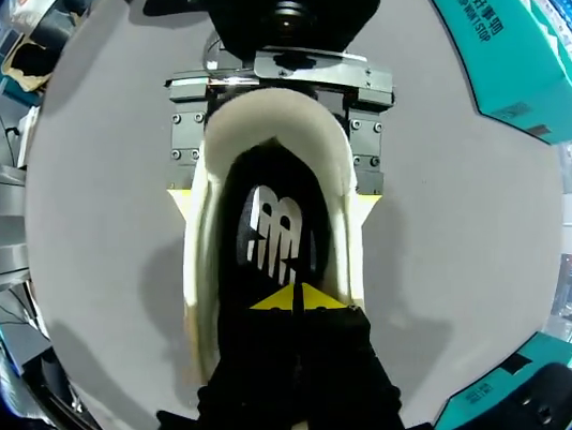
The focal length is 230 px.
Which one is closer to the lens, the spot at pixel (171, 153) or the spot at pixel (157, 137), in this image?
The spot at pixel (171, 153)
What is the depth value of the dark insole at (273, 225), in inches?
5.0 inches
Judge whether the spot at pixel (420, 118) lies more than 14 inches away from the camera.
No
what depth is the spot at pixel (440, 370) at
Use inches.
7.1 inches
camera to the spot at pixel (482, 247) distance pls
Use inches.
7.0 inches
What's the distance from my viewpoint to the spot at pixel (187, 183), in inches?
4.5 inches
